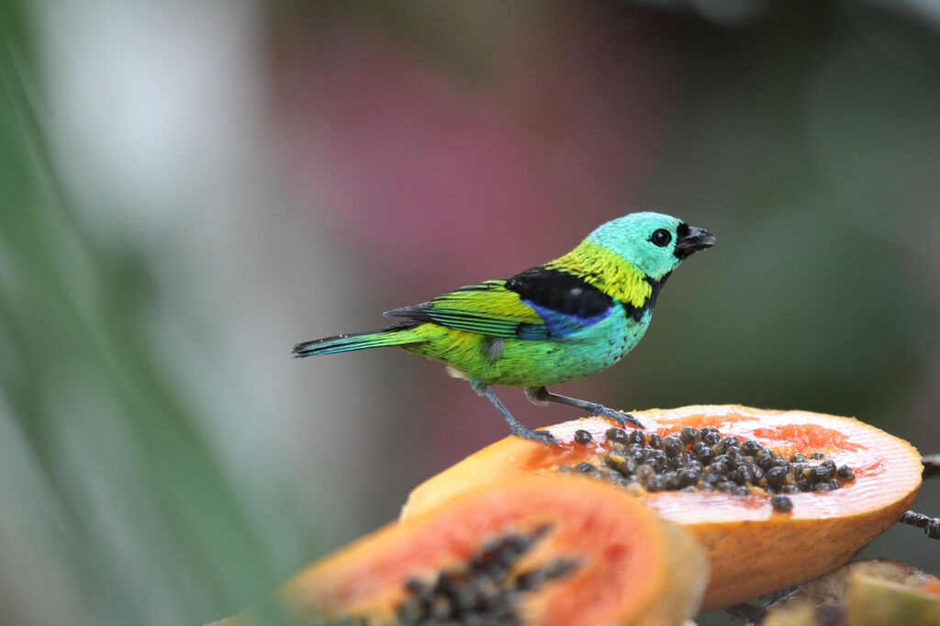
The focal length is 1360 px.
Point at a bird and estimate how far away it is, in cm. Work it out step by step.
Pixel: (544, 316)
Endpoints: (296, 355), (713, 242)
Size in the image = √((713 − 296)² + (355 − 242)²) = 432 px
Physical size ≈ 14.8 cm
Distance from the camera = focal length × physical size / size in the image = 1360 × 14.8 / 432 = 46.6 cm
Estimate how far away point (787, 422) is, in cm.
43.3
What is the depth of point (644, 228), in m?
0.473
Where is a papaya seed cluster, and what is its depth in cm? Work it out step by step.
Pixel: (708, 465)
Endpoints: (561, 465), (855, 476)
Size in the image = √((855 − 561)² + (476 − 465)²) = 294 px
Physical size ≈ 8.3 cm
Distance from the camera = focal length × physical size / size in the image = 1360 × 8.3 / 294 = 38.4 cm
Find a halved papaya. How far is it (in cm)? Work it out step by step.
Pixel: (729, 507)
Endpoints: (417, 487), (912, 499)
Size in the image = √((912 − 417)² + (499 − 487)²) = 495 px
Physical size ≈ 13.6 cm
Distance from the camera = focal length × physical size / size in the image = 1360 × 13.6 / 495 = 37.4 cm
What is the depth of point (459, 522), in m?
0.331
